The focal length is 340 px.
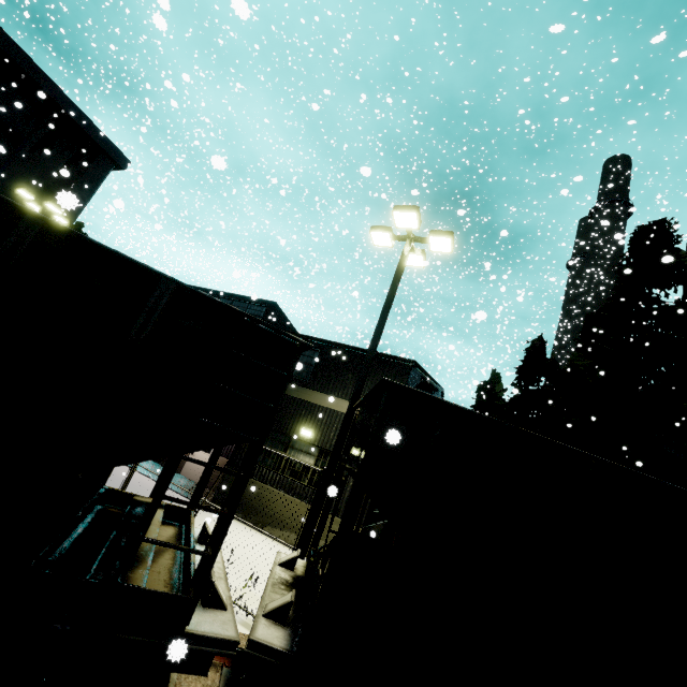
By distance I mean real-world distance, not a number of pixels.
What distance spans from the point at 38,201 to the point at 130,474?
55.2 feet

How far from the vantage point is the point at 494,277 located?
32.4 ft

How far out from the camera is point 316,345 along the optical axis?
15.0m

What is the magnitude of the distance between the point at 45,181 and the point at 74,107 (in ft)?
14.2

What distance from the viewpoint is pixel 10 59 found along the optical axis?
16375 millimetres

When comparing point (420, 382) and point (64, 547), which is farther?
point (420, 382)

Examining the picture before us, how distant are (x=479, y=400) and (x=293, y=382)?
17.3 m

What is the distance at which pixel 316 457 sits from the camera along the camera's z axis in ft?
43.1

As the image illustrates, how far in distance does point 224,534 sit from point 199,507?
0.44 meters

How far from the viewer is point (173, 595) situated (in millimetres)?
2910

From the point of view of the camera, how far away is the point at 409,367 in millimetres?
13344

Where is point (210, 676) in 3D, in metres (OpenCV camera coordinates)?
(-1.85, 4.66, 4.80)

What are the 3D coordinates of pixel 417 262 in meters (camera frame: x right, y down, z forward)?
(2.34, -2.58, 10.91)

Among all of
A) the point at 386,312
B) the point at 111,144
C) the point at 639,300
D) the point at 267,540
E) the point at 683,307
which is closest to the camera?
the point at 386,312

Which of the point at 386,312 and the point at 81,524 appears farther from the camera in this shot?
the point at 386,312

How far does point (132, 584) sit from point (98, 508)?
2.82 meters

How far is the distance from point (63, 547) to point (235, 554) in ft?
23.5

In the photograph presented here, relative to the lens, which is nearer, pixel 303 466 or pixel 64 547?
pixel 64 547

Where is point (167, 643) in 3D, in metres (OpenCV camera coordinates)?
(-1.53, 2.62, 3.00)

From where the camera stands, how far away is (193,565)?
12.5 ft

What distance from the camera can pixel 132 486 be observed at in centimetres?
1228

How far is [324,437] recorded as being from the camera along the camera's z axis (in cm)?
1322

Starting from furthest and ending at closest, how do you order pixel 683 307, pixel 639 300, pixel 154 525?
pixel 639 300 > pixel 683 307 > pixel 154 525
